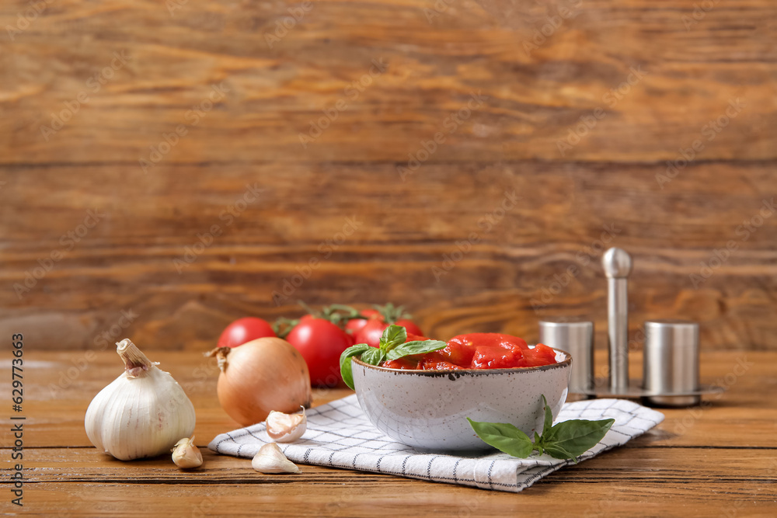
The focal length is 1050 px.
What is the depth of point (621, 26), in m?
1.073
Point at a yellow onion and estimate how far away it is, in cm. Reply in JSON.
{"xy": [262, 380], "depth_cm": 71.4}
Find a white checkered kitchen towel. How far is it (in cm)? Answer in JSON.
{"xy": [391, 457], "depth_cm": 61.6}
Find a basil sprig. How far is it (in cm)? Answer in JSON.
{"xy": [549, 440], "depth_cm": 61.3}
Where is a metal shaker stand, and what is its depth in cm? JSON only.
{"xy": [658, 356], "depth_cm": 79.1}
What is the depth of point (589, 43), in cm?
107.7
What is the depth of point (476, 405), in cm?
60.3
